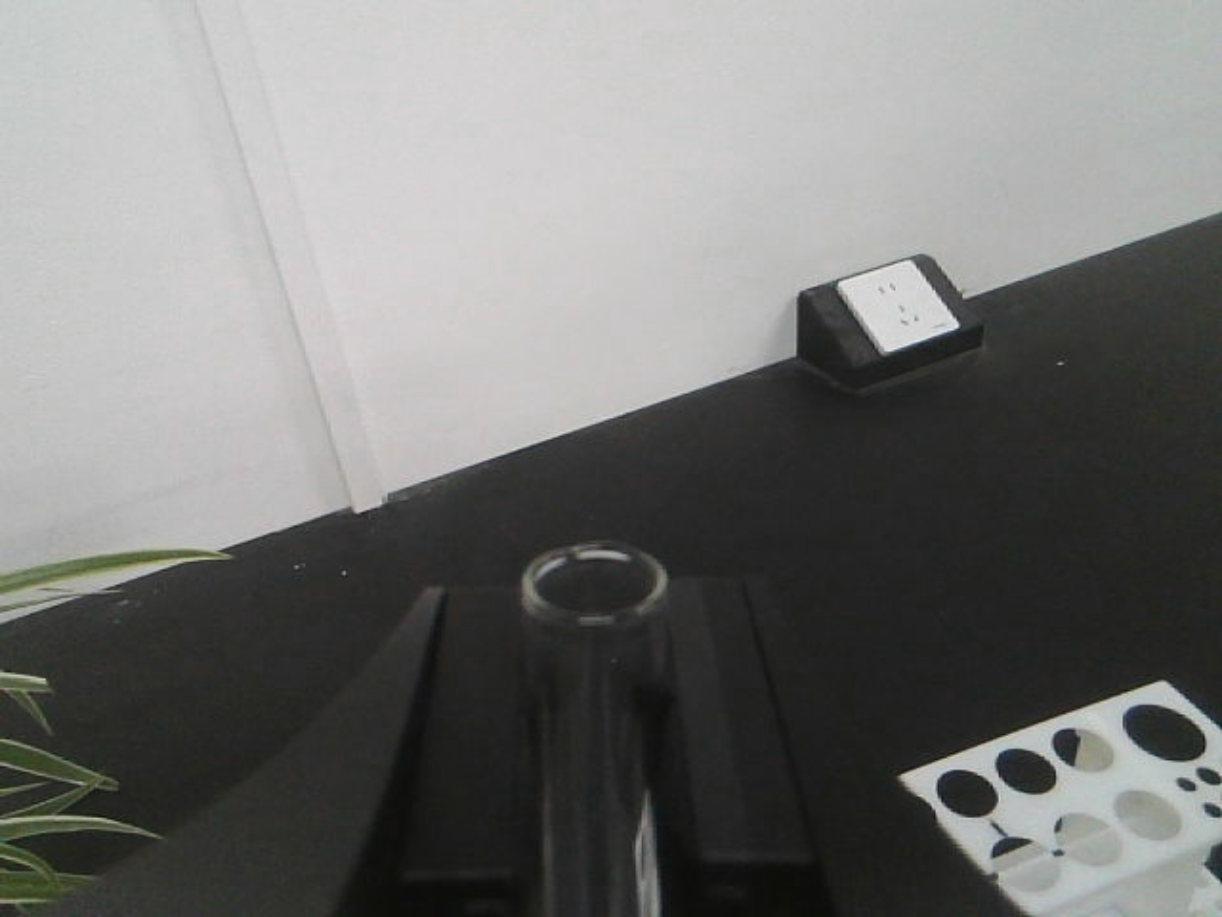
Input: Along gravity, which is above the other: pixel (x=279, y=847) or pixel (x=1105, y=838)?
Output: Pixel (x=279, y=847).
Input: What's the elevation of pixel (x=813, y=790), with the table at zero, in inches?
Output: 14.7 in.
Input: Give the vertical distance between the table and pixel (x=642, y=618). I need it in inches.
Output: 14.8 in.
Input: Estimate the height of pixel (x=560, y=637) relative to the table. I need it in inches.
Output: 14.7 in.
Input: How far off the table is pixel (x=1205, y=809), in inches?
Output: 3.8 in.
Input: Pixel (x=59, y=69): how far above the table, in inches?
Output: 14.5 in.
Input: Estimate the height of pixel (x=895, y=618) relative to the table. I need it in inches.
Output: 0.0 in.
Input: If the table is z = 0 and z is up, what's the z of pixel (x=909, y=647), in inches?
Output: 0.0 in.
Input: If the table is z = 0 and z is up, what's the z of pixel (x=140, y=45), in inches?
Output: 14.6 in.
